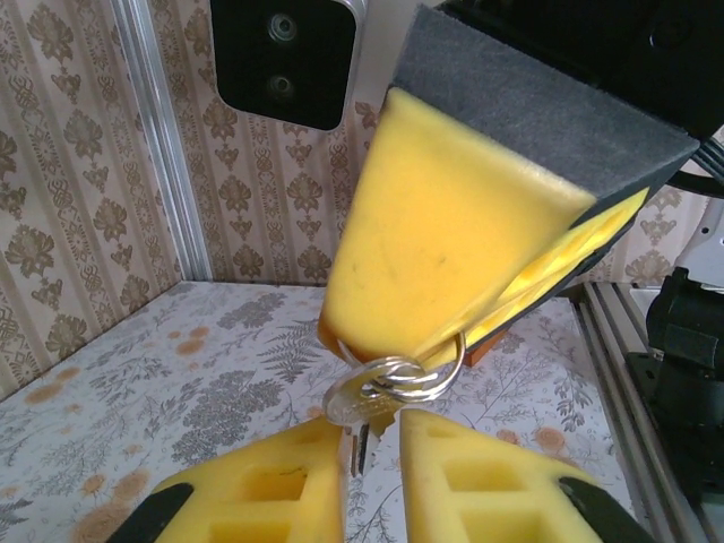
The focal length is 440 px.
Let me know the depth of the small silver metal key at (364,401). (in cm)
7.5
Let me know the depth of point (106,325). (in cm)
71.7
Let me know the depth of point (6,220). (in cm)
56.3
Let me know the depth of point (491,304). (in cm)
6.9
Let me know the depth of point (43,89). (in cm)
60.6
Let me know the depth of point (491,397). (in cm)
48.3
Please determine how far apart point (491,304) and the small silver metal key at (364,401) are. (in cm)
2.7
